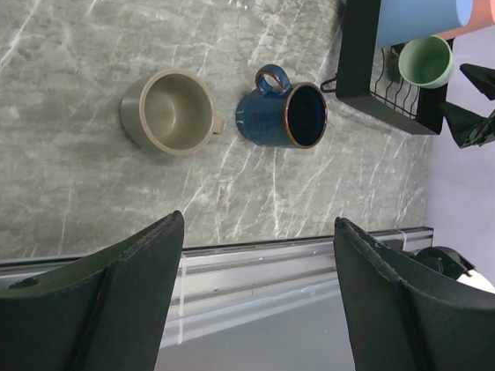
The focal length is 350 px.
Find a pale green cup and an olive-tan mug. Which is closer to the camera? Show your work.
Pale green cup: pixel (426, 64), depth ≈ 55.9 cm
Olive-tan mug: pixel (168, 114), depth ≈ 30.7 cm
Compare the depths: 30.7 < 55.9
Closer: olive-tan mug
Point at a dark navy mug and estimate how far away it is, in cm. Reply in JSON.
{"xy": [285, 115], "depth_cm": 31.3}
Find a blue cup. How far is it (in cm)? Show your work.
Location: (420, 7)
Edges: (380, 15), (472, 2)
Size in pixels = √((472 − 380)² + (15 − 2)²) = 93 px
Real size ≈ 10.8 cm
Distance = focal length × real size ÷ size in pixels = 350 × 10.8 ÷ 93 = 40.6 cm
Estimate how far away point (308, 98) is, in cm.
35.2
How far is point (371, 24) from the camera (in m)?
0.418
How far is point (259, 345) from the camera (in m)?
0.435
